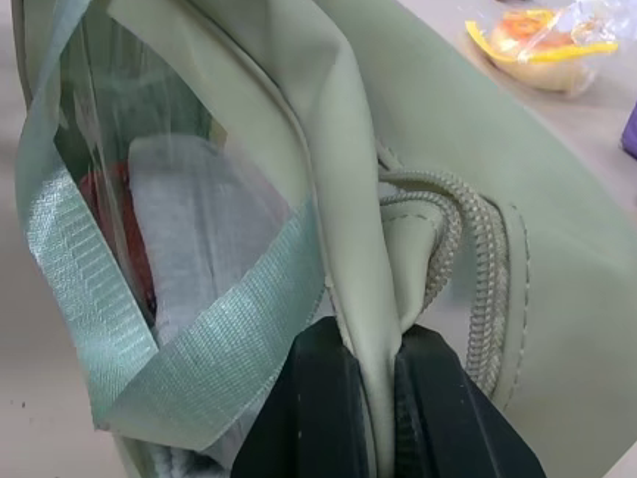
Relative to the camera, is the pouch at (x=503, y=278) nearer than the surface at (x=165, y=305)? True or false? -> True
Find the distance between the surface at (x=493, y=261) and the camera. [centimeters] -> Approximately 9.5 cm
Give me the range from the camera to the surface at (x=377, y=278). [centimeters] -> Approximately 8.6 cm
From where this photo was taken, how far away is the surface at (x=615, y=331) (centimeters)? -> Approximately 10.2 cm
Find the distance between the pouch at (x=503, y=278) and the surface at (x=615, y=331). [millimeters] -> Approximately 25 mm
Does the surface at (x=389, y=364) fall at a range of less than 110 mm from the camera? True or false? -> True
